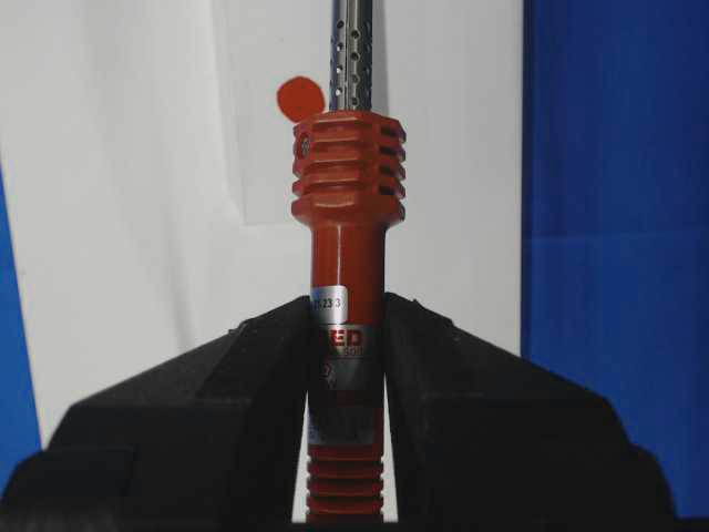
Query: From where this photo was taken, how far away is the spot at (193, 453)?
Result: 8 centimetres.
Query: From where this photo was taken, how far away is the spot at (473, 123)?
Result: 33 centimetres.
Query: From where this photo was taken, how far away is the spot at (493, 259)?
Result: 35 centimetres.
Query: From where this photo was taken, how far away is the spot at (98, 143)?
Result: 30 centimetres.
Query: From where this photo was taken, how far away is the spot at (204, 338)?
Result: 33 centimetres.
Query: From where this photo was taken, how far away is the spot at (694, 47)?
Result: 35 centimetres.
